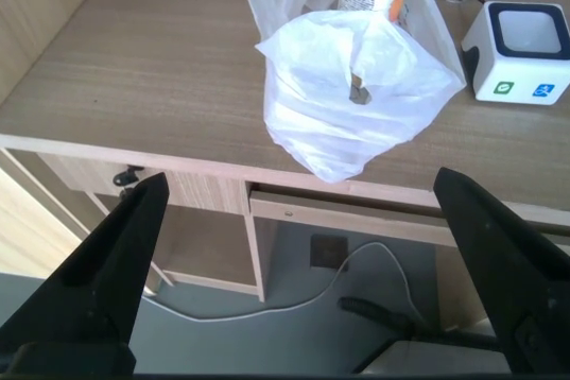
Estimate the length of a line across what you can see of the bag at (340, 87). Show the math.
True span ≈ 17.4 cm
Endpoints: (261, 34), (413, 137)
Span in the image = √((413 − 261)² + (137 − 34)²) = 184 px
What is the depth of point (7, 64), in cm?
42.5
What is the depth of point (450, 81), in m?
0.296
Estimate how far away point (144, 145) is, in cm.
38.6
